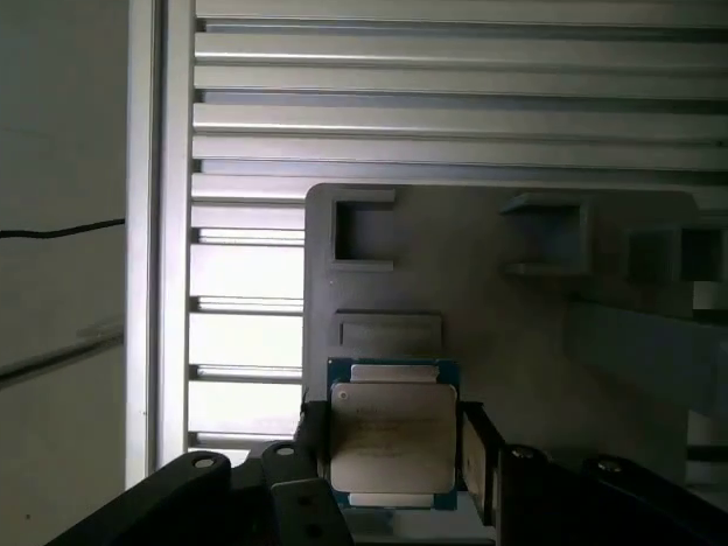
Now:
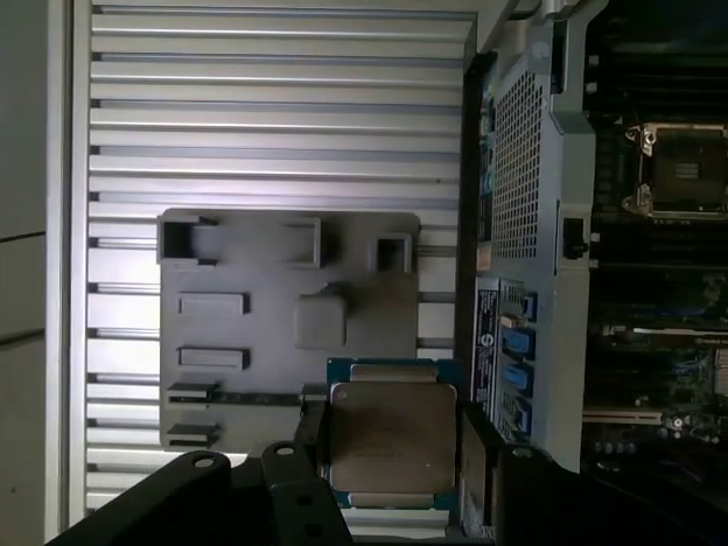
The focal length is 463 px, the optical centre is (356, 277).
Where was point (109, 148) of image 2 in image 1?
[223, 94]
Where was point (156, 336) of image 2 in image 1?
[297, 376]
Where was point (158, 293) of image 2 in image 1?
[300, 312]
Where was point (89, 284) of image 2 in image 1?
[189, 294]
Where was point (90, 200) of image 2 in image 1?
[193, 172]
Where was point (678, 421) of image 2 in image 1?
out of view
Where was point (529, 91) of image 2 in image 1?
out of view
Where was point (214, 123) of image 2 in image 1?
[385, 55]
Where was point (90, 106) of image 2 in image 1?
[195, 31]
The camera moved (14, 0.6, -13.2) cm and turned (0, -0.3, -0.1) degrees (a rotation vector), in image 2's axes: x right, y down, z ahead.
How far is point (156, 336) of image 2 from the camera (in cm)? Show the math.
Match in image 1: (297, 376)
Lens distortion: small
Corrected for the turn = (297, 376) rotated by (0, 0.3, 0.1) degrees = (299, 376)
Shift in x = 299 - 156 = 143 px
Pixels from centre = 299 - 356 = -57 px
Depth = (focal length * move right - pixels from centre * move ahead) / shift = (463 * 14 - (-57) * (-13.2)) / 143 = (6482 - 752.4) / 143 = 5729.6 / 143 = 40.1 cm
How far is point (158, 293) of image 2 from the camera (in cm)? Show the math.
Match in image 1: (300, 312)
Lens distortion: small
Corrected for the turn = (300, 312) rotated by (0, 0.3, 0.1) degrees = (302, 312)
Shift in x = 302 - 158 = 144 px
Pixels from centre = 302 - 356 = -54 px
Depth = (focal length * move right - pixels from centre * move ahead) / shift = (463 * 14 - (-54) * (-13.2)) / 144 = (6482 - 712.8) / 144 = 5769.2 / 144 = 40.1 cm
